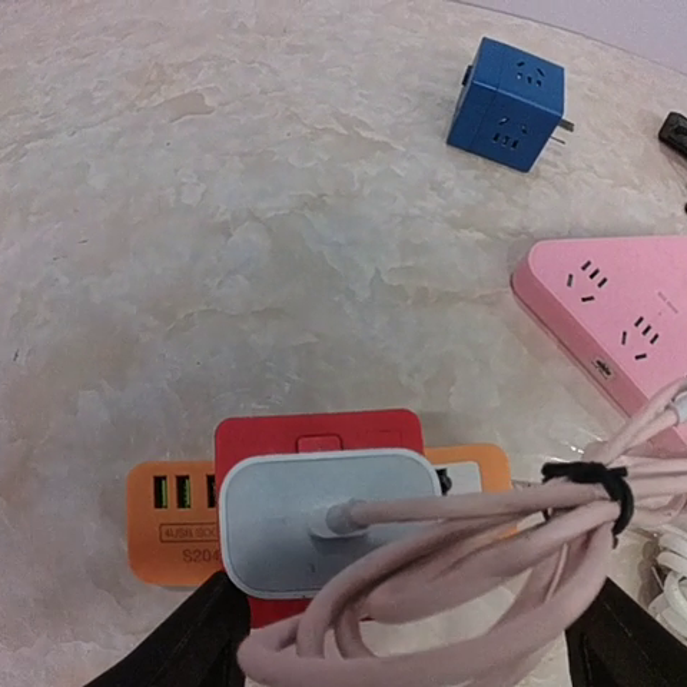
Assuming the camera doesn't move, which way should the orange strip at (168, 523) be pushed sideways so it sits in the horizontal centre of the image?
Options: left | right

right

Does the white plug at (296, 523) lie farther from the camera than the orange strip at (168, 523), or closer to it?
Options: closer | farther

closer

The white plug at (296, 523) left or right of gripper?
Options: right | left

left

